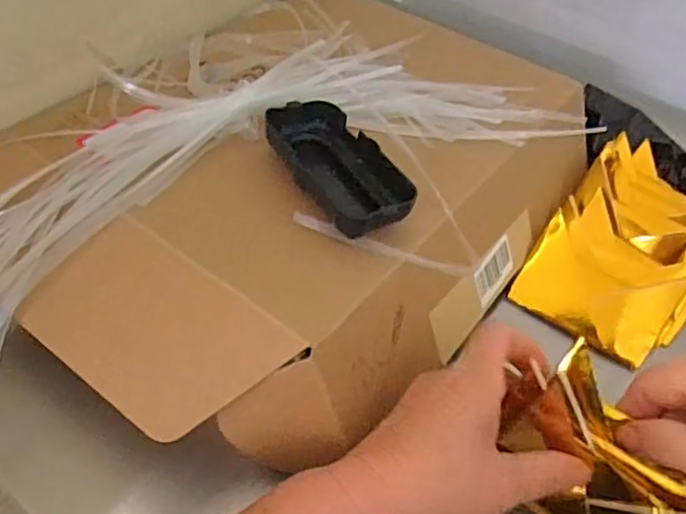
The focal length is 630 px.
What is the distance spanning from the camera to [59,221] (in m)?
0.344

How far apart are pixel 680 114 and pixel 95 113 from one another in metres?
0.507

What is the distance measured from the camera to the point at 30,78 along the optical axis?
0.387 meters

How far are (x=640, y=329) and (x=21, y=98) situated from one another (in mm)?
440

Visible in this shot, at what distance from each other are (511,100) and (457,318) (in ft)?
0.585

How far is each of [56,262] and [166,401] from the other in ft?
0.336

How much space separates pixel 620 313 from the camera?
1.484ft

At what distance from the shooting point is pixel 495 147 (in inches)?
17.35

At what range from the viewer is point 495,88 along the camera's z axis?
0.485 m

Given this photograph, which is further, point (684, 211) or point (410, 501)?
point (684, 211)

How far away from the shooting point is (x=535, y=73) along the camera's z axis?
527 mm

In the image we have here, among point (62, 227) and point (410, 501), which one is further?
point (62, 227)

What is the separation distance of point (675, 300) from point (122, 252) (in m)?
0.368

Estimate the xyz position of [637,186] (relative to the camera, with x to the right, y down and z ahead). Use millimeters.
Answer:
(235, -56, 528)

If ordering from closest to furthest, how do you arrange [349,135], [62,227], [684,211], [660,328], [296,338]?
[296,338]
[62,227]
[349,135]
[660,328]
[684,211]

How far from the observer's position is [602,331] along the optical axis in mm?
450

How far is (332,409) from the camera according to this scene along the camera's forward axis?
31.6 cm

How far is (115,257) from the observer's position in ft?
1.096

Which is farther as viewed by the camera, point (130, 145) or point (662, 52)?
point (662, 52)

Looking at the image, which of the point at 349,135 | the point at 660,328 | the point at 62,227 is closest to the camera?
the point at 62,227

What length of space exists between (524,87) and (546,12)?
18.2 centimetres

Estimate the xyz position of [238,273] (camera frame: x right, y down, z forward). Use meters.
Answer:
(-0.056, 0.009, 0.333)

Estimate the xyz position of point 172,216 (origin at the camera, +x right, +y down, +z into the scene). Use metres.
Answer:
(-0.097, -0.023, 0.350)
